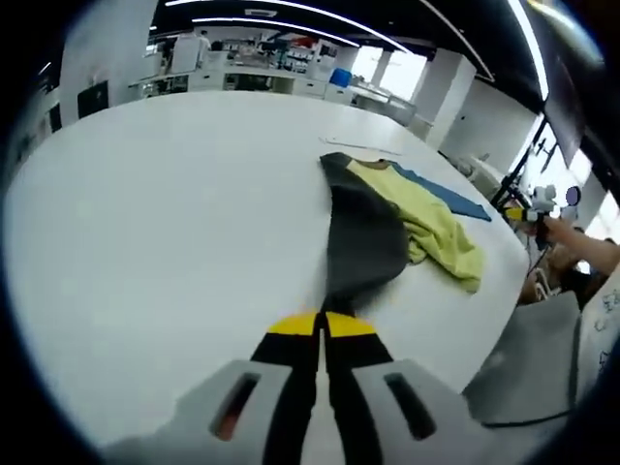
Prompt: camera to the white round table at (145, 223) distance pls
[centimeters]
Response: I'd say 19.4 cm.

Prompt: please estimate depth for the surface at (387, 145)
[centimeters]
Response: It's about 64.6 cm away.

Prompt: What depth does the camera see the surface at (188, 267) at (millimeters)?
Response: Roughly 180 mm.

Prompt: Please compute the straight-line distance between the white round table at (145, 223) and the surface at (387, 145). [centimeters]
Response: Approximately 70.3 cm.

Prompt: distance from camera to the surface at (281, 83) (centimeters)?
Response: I'd estimate 217.9 cm.

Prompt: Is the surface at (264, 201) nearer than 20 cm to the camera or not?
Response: No

